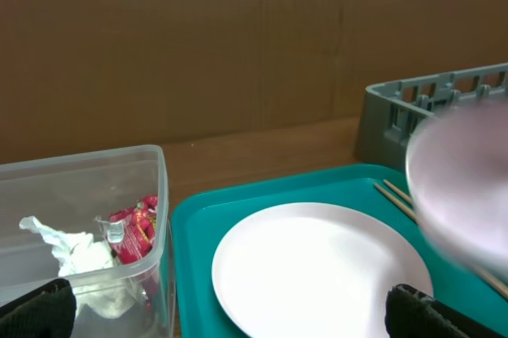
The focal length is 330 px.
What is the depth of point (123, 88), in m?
0.55
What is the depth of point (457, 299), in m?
0.27
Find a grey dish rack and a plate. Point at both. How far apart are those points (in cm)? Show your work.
Grey dish rack: at (434, 96), depth ≈ 51.5 cm
Plate: at (313, 261), depth ≈ 31.4 cm
Difference across the image ≈ 32.2 cm
Depth difference = 51.5 - 31.4 = 20.1 cm
Total distance = √(difference across the image² + depth difference²) = √(32.2² + 20.1²) = 38.0 cm
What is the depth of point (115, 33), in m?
0.51
